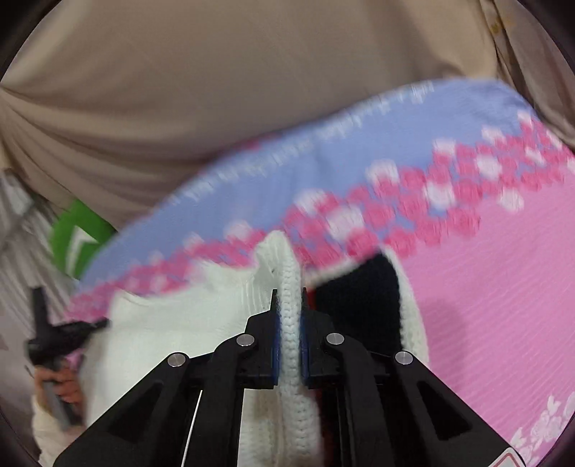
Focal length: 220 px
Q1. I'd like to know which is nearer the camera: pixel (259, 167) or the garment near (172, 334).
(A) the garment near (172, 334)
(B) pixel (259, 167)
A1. A

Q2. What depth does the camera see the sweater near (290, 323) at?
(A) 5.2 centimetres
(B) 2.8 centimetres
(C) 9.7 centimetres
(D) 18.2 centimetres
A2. C

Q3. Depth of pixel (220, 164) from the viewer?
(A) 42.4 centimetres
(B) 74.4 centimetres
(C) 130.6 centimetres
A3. A

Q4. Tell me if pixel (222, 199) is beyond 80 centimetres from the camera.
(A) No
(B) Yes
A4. A

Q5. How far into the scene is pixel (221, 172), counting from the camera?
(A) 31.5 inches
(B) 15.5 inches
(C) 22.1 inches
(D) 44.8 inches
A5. B

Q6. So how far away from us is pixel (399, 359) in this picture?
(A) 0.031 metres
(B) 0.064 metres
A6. B

